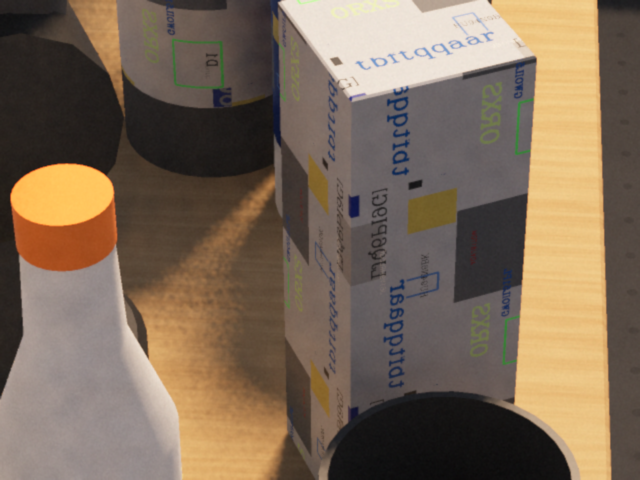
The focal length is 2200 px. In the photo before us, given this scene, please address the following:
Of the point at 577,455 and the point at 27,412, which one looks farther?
the point at 577,455

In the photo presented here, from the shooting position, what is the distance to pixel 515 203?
0.782m

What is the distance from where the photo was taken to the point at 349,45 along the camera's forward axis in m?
0.752

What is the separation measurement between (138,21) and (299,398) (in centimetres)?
22.1

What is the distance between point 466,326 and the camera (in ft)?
2.654

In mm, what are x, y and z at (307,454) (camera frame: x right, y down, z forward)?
(-5, 86, 881)

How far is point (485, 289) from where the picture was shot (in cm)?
80.2

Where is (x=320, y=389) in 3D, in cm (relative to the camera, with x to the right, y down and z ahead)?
(0.0, 5.7, 84.2)

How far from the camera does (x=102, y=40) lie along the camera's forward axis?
113.5cm

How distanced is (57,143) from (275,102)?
210 millimetres

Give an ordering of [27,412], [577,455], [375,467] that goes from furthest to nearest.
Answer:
1. [577,455]
2. [375,467]
3. [27,412]

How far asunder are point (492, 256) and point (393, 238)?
1.74 inches

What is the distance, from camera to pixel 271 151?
3.423ft

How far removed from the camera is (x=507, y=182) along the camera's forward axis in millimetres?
775

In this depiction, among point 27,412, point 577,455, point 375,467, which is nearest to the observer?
point 27,412

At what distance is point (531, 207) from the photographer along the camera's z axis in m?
1.021

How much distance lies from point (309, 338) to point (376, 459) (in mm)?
76

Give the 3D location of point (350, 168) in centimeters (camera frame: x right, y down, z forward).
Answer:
(1.0, -2.4, 74.4)

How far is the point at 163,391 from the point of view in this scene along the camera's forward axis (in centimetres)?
69.9

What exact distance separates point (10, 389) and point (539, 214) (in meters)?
0.390

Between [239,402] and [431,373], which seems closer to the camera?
[431,373]

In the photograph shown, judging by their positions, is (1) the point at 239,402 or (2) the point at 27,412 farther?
(1) the point at 239,402

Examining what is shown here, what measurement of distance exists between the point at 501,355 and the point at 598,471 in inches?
3.44
